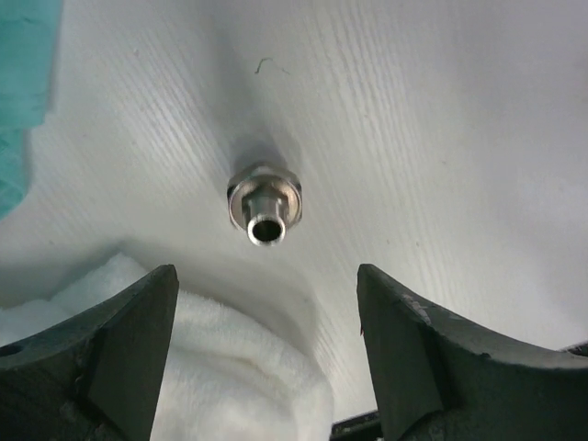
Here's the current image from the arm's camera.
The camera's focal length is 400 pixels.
Checking: how far is pixel (13, 169) from my camera right now (cm)? Digits only.
19.6

Estimate the camera's range to pixel (26, 115). Report lengths in cm. Digits only.
18.2

Compare the depth of pixel (254, 121) and pixel (400, 297); which is closer to the camera?
pixel (400, 297)

